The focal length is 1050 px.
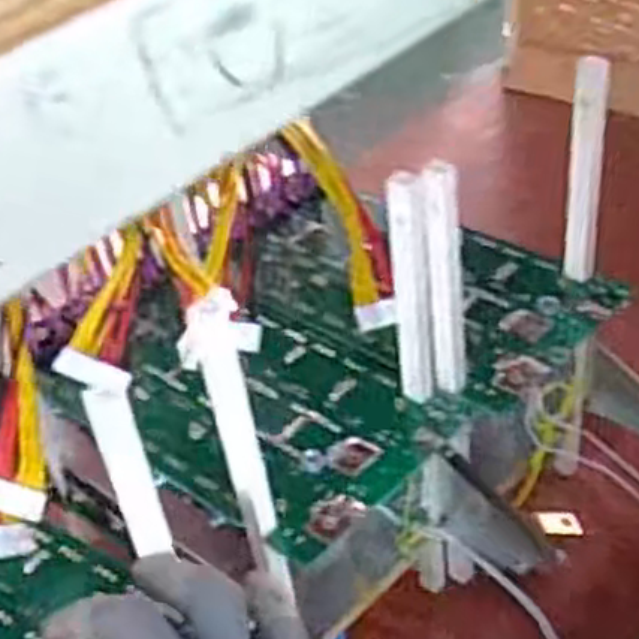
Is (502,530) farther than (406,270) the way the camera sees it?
Yes

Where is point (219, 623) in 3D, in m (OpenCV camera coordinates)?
(-0.039, 0.117, 0.396)

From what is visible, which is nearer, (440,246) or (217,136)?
(217,136)

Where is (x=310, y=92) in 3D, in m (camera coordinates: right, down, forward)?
(-0.002, -0.049, 0.240)

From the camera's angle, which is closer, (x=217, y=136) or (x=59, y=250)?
(x=59, y=250)

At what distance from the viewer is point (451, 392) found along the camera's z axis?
54.8 cm

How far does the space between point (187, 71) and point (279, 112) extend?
0.094ft

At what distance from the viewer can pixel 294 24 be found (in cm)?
22.9

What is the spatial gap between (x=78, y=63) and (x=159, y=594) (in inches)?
10.31

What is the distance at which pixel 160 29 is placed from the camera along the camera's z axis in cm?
20.3

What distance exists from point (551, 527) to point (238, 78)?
52.7 centimetres

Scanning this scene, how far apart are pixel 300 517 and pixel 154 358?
13.4 cm

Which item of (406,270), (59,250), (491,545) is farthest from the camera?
(491,545)

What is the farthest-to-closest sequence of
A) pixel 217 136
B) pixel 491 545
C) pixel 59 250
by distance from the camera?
pixel 491 545 > pixel 217 136 > pixel 59 250

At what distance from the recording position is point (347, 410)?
55.7cm

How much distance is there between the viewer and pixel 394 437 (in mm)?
532

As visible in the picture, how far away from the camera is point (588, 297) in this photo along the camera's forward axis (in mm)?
604

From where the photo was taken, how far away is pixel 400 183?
1.598 ft

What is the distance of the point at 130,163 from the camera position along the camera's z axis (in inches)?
8.23

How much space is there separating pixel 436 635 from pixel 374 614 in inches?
1.63

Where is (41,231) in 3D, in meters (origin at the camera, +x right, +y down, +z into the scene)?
(-0.051, -0.016, 0.197)

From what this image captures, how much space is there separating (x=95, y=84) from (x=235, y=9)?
0.121 feet

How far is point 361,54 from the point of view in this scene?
0.249 meters
